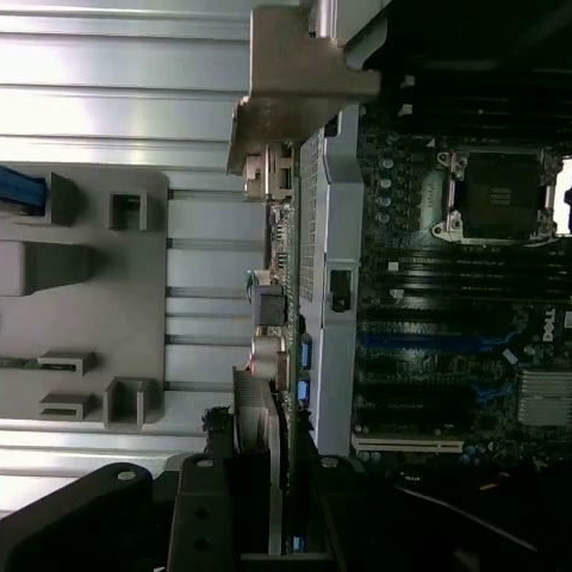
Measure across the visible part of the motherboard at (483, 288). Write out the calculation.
Actual size ≈ 30.5 cm
Edge pixels: (483, 79), (483, 462)
Apparent size = 462 - 79 = 383 px
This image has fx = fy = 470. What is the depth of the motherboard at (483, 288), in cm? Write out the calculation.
Depth = focal length × actual size / apparent size = 470 × 30.5 / 383 = 37.4 cm
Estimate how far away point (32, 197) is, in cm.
32.2
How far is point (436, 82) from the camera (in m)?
0.354
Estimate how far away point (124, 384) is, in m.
0.380
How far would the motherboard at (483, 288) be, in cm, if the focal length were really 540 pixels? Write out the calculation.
Depth = focal length × actual size / apparent size = 540 × 30.5 / 383 = 43.0 cm
